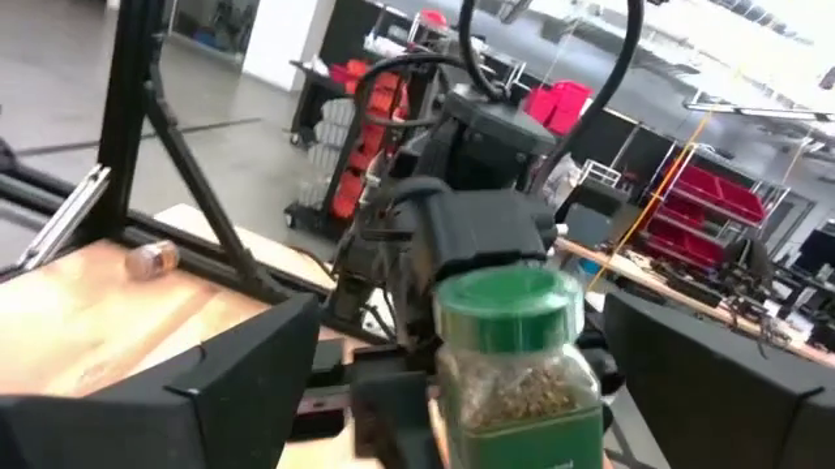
Relative to my gripper, is the spice jar at [513, 351] on the left or the right?
[1] right [2] left
[1]
